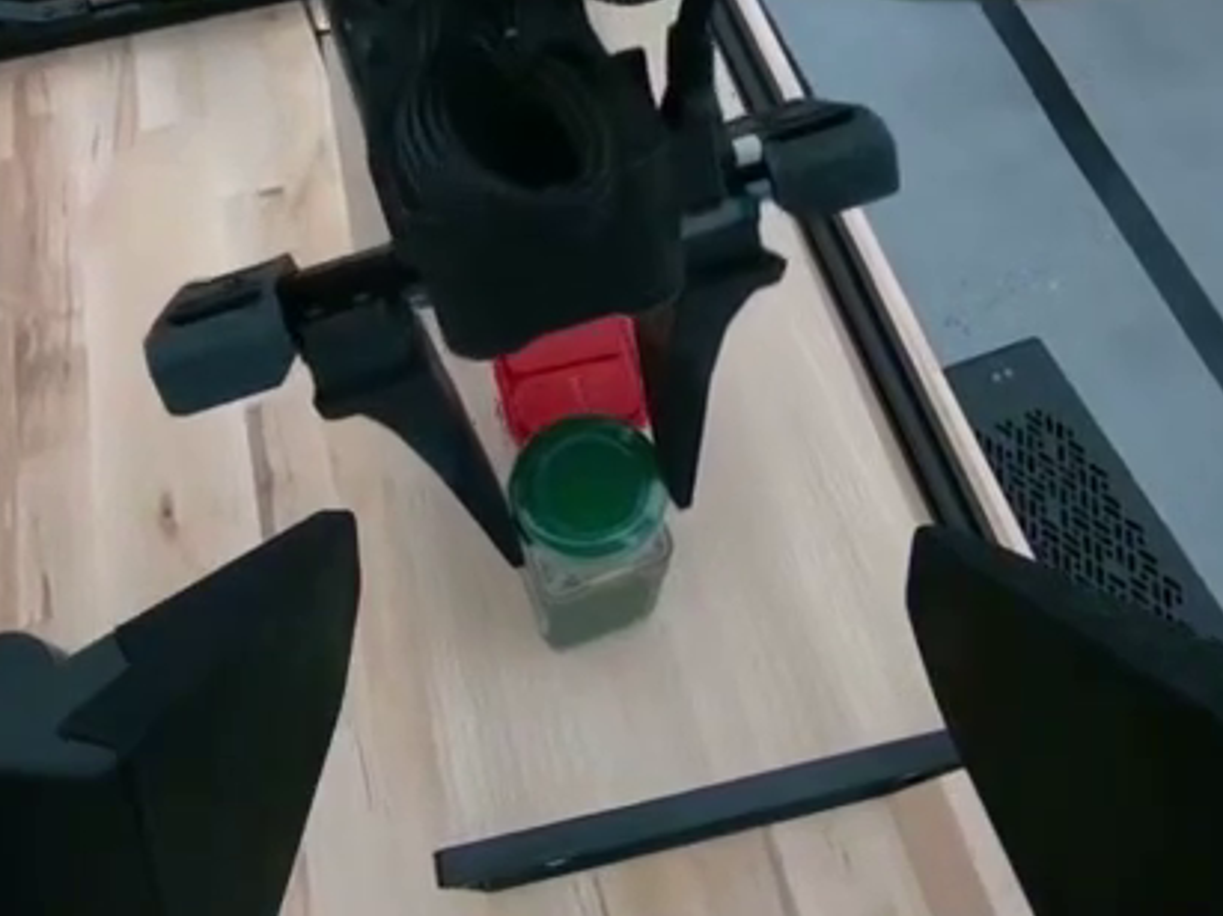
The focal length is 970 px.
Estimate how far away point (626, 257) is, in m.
0.18
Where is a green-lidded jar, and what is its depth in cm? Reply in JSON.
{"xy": [587, 489], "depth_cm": 27.1}
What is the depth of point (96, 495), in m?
0.55
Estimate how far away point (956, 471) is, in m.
0.52
